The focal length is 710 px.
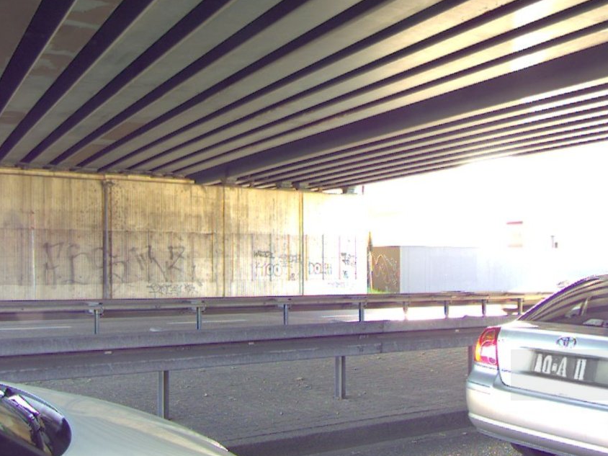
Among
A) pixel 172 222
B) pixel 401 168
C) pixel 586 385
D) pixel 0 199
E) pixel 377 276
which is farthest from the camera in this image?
pixel 377 276

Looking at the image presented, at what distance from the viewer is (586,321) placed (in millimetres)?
4837

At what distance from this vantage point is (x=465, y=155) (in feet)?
90.9

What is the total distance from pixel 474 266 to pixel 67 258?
78.7 feet

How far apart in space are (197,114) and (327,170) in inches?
476

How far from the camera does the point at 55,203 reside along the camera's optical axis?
83.6ft

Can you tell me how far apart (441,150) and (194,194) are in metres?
9.79

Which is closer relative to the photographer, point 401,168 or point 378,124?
point 378,124

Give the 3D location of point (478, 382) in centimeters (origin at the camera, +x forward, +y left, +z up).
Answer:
(512, -118, -103)

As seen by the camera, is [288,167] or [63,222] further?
[288,167]

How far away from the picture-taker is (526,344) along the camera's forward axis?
4.91m

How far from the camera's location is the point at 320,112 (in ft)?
65.6

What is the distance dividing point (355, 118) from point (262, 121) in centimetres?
356

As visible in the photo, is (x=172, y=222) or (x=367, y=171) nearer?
(x=172, y=222)

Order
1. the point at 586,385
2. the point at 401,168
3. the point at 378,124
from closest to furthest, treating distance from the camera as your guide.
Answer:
the point at 586,385, the point at 378,124, the point at 401,168

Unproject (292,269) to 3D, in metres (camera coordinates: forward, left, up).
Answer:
(32.61, 0.61, -1.84)

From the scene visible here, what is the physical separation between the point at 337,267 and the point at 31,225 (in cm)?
1503

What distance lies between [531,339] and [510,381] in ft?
1.00

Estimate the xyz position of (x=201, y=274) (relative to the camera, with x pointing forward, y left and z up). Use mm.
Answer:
(29503, 4356, -1894)

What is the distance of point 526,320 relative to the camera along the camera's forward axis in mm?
4997

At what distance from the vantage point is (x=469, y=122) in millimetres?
21809

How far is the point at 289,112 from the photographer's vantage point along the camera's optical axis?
62.8 feet

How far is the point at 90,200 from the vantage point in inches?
1038
